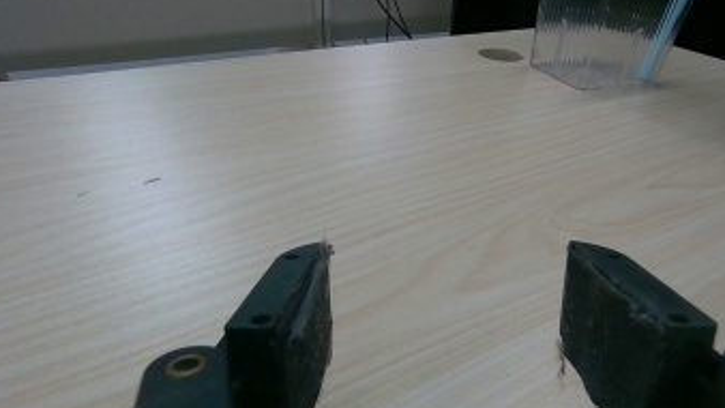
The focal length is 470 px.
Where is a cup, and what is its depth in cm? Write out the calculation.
Position in the image: (605, 24)
Endpoints: (535, 37), (674, 37)
Span in pixels = 674 - 535 = 139 px
True span: about 12.0 cm
Distance = focal length * true span / span in pixels = 470 * 12.0 / 139 = 40.6 cm
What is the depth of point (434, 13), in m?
1.782
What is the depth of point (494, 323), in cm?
18.4
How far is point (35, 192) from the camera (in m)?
0.232
